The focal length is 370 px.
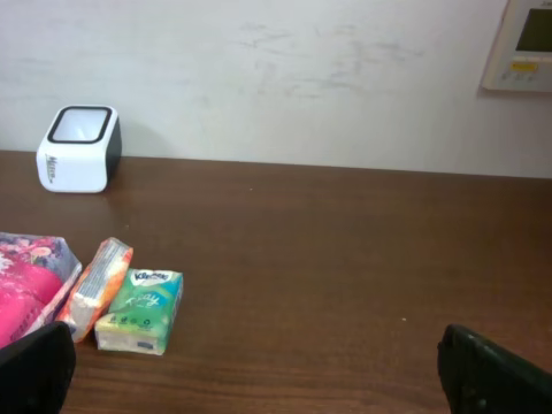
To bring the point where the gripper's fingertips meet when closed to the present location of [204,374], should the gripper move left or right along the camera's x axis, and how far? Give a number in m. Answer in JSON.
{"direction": "left", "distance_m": 0.048}

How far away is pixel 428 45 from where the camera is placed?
54.3 cm

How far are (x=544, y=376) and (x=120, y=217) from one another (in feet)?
1.478

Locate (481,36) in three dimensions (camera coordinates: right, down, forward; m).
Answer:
(0.288, -0.240, 0.537)

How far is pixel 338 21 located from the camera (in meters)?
0.524

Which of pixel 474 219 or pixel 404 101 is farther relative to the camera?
pixel 404 101

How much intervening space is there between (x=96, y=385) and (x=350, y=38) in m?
0.517

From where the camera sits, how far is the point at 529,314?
363mm

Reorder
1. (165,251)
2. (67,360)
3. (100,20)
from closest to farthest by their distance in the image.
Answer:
(67,360)
(165,251)
(100,20)

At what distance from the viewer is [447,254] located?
44.0 centimetres

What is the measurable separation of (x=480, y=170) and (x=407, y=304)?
39.6 cm

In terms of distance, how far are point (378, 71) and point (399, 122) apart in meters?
0.089

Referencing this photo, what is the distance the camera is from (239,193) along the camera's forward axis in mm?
528

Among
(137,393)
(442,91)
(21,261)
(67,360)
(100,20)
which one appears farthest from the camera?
(442,91)

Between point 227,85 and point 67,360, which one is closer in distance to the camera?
point 67,360

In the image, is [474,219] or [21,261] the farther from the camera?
[474,219]

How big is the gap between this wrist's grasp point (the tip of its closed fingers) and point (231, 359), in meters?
0.213

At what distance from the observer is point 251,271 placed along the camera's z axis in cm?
38.2

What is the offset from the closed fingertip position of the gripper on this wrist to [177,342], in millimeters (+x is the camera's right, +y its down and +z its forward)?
(-74, 75, 203)

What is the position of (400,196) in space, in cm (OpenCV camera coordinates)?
(18.4, -1.6, 56.3)

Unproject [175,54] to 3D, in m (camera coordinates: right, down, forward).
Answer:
(-0.149, -0.225, 0.540)

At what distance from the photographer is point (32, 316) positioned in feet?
0.853

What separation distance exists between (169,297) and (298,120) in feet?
1.262

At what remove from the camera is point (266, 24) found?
1.716 feet

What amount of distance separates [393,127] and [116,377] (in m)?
0.522

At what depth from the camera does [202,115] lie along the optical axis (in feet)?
1.927

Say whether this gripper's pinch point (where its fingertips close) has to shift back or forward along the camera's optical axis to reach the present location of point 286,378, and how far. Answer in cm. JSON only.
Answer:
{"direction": "forward", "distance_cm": 18.3}
